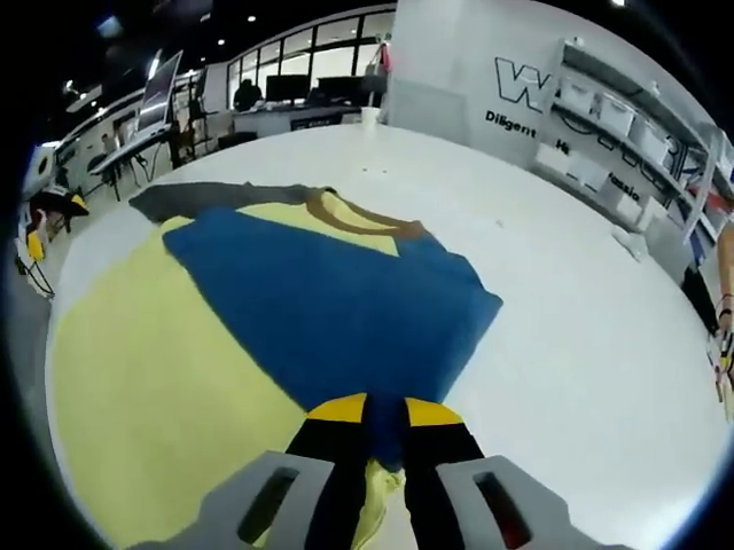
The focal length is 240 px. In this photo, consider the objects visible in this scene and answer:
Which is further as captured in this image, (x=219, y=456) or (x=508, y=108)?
(x=508, y=108)

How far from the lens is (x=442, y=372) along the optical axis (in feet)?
0.422

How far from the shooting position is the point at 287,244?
0.198m

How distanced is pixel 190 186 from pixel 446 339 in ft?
1.508

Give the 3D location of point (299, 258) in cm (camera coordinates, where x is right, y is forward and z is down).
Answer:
(-6.5, 18.7, -2.3)

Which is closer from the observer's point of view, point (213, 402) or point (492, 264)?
point (213, 402)

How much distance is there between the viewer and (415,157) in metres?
0.476

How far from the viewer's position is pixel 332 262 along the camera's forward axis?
18.6 cm

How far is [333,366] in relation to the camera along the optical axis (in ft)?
0.420

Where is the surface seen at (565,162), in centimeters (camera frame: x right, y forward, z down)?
(135.2, 120.1, -91.2)

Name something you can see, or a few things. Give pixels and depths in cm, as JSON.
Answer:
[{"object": "blue sleeve", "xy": [333, 315], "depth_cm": 15.2}]

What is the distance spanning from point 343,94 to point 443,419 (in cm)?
291.2

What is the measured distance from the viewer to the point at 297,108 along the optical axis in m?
1.657

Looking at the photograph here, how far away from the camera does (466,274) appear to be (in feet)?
0.632

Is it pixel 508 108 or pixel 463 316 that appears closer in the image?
pixel 463 316

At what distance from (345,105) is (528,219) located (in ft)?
7.805

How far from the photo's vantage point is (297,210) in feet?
0.800

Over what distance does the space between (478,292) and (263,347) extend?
0.520 feet
